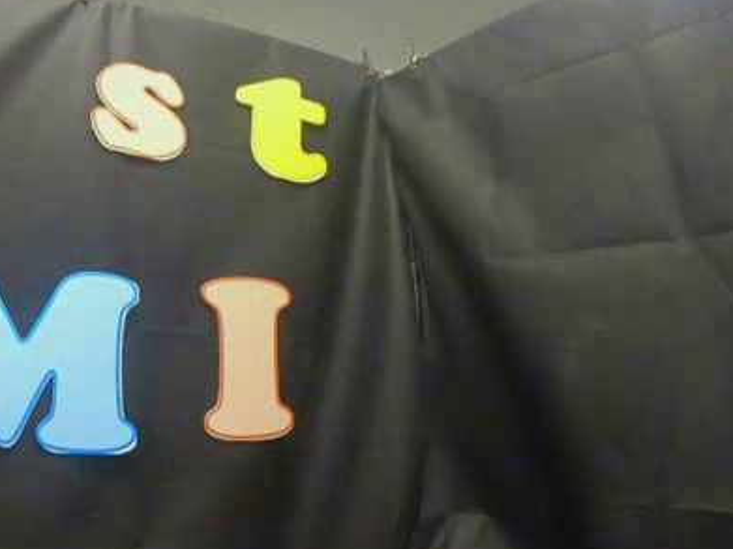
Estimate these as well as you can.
Query: Which is the more distant of the spot at pixel 44,278 and the spot at pixel 332,336?
Result: the spot at pixel 332,336
Query: Tell me how far into the scene the spot at pixel 280,12 sits, measured from the camera. Answer in millimetres. No need to be exact. Spell it out.
Result: two thousand seventy-eight millimetres
Query: Camera distance of the spot at pixel 150,147 in millimetres? No need to be exact. Spell it out.
Result: one thousand thirty-four millimetres
